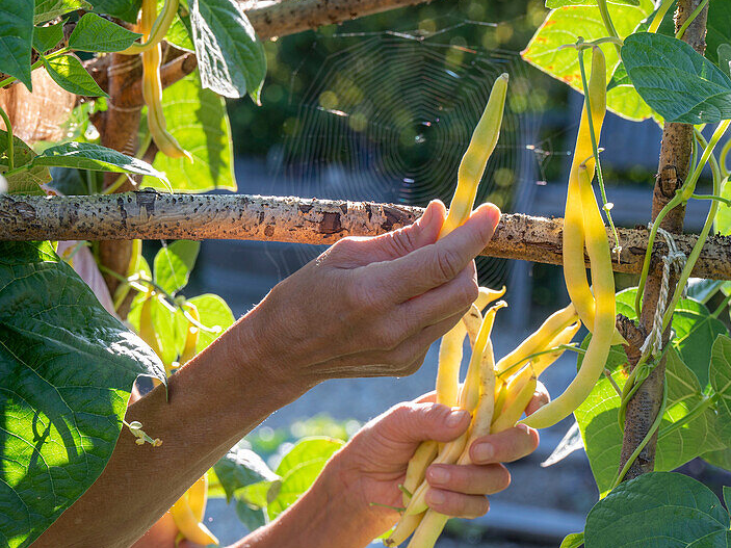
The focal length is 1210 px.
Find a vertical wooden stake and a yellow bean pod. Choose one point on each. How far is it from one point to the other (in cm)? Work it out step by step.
Vertical wooden stake: pixel (672, 220), depth ≈ 67.5 cm
Yellow bean pod: pixel (600, 319), depth ≈ 62.7 cm
Gap in the image plane ≈ 7.2 cm
Depth gap = 67.5 − 62.7 = 4.8 cm
Distance = √(gap in the image plane² + depth gap²) = √(7.2² + 4.8²) = 8.7 cm
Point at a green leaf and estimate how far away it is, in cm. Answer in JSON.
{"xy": [35, 408], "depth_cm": 57.8}
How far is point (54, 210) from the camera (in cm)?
61.5
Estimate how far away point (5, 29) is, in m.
0.535
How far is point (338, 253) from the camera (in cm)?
67.3
